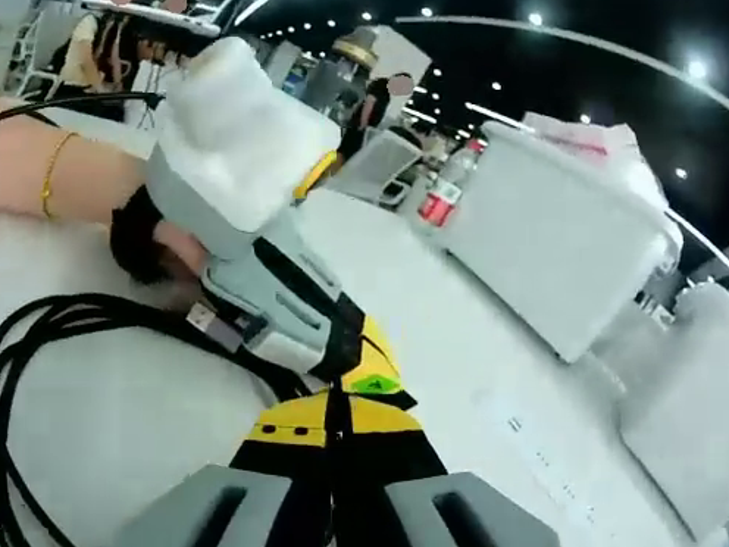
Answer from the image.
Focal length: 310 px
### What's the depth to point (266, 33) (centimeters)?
414.2

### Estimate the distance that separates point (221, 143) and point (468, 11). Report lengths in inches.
166.5

